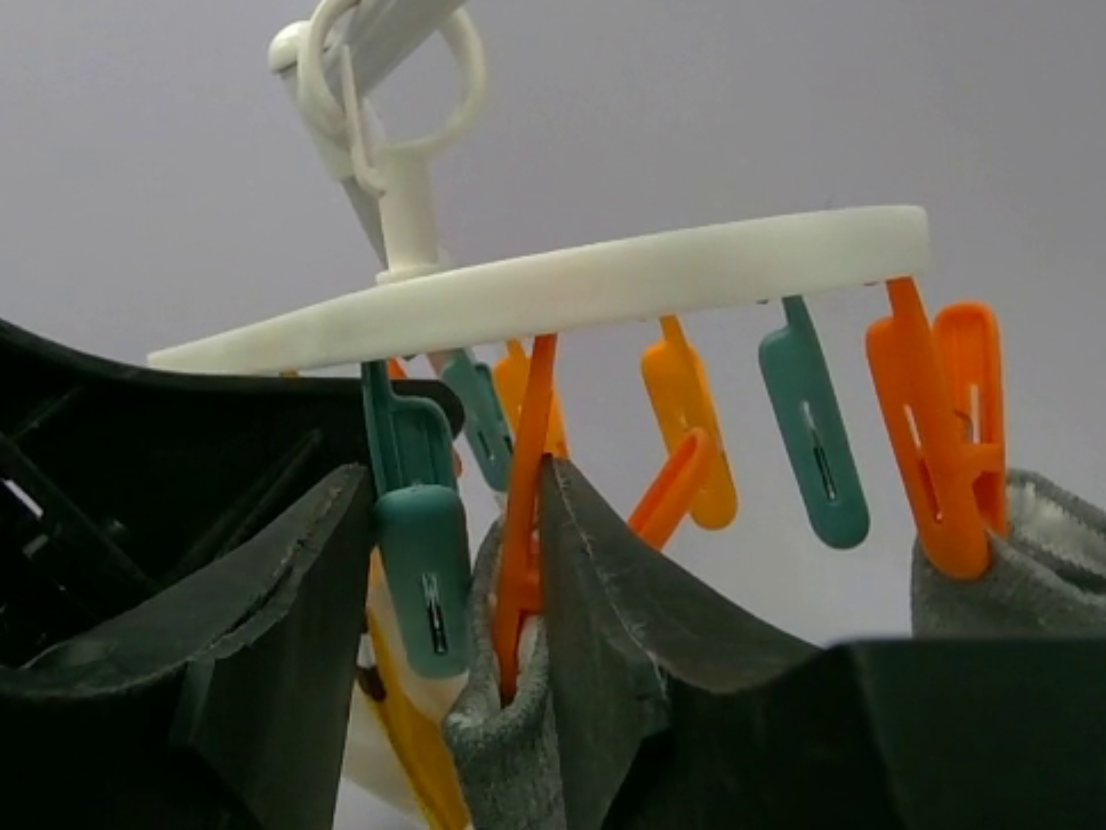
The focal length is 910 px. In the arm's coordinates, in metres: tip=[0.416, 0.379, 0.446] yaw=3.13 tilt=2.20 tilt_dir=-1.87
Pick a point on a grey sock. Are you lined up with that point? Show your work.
Grey sock: at (503, 746)
Where the gripper would land if it went straight down: (496, 585)
Error right in the picture ≈ -0.005 m
Error up in the picture ≈ -0.022 m
Picture right, in the arm's axes = (cos(yaw), sin(yaw)) = (cos(3.13), sin(3.13)) = (-1.000, 0.012)
Picture up, in the arm's axes = (-sin(yaw), cos(yaw)) = (-0.012, -1.000)
Move = error right × picture right + error up × picture up = -0.005 × (-1.000, 0.012) + (-0.022) × (-0.012, -1.000) = (0.005, 0.022) m
Goal = tip + move = (0.416, 0.379) + (0.005, 0.022) = (0.421, 0.401) m
Length of the move = √(0.005² + 0.022²) = 0.023 m
Lined up (within 0.02 m)? 0.023 ≥ 0.02, so no
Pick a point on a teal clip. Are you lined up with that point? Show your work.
Teal clip: at (421, 513)
Where the gripper would land if it went straight down: (496, 585)
Error right in the picture ≈ -0.007 m
Error up in the picture ≈ 0.005 m
Picture right, in the arm's axes = (cos(yaw), sin(yaw)) = (cos(3.13), sin(3.13)) = (-1.000, 0.012)
Picture up, in the arm's axes = (-sin(yaw), cos(yaw)) = (-0.012, -1.000)
Move = error right × picture right + error up × picture up = -0.007 × (-1.000, 0.012) + 0.005 × (-0.012, -1.000) = (0.007, -0.005) m
Goal = tip + move = (0.416, 0.379) + (0.007, -0.005) = (0.423, 0.374) m
Length of the move = √(0.007² + (-0.005)²) = 0.009 m
Lined up (within 0.02 m)? 0.009 < 0.02, so yes
